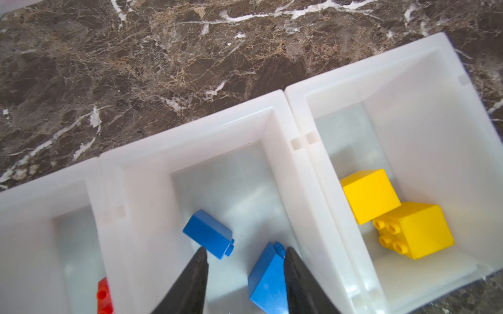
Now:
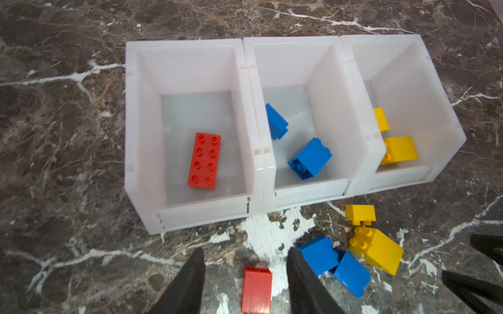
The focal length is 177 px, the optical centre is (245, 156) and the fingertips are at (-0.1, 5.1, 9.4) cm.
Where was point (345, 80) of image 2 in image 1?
[301, 184]
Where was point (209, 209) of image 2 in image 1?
out of view
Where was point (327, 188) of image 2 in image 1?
out of view
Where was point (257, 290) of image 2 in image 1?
out of view
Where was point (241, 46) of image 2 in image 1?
[98, 171]
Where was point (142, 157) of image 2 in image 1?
out of view
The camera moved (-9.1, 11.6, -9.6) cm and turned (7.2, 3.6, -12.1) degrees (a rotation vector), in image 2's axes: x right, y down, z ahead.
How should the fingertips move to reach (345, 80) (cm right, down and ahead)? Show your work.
Same point in image 1: (301, 184)
Lens distortion: small
Without the rotation = (301, 184) rotated by (-7.2, -3.6, 12.1) degrees = (281, 217)
Parallax in y = 217 - 80 = 137 px
Pixels from centre = 217 - 156 = 61 px
Depth = (focal length * move down - pixels from centre * move ahead) / parallax = (177 * 11.6 - 61 * (-9.6)) / 137 = (2053.2 - (-585.6)) / 137 = 2638.8 / 137 = 19.3 cm
Right of the camera ≈ 11.0 cm
Down from the camera ≈ -7.8 cm
From the fingertips = (right, down, depth) - fingertips = (11.0, -7.8, 19.3) - (-0.1, 5.1, 9.4) = (11.1, -12.9, 9.9) cm
Between the fingers? no
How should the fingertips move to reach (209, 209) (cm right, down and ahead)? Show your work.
Same point in image 1: out of view, so can't triangulate
Depth by eye ≈ 18.4 cm
Right of the camera ≈ -3.7 cm
Down from the camera ≈ 5.1 cm
From the fingertips = (right, down, depth) - fingertips = (-3.7, 5.1, 18.4) - (-0.1, 5.1, 9.4) = (-3.6, 0.0, 9.0) cm
Between the fingers? no
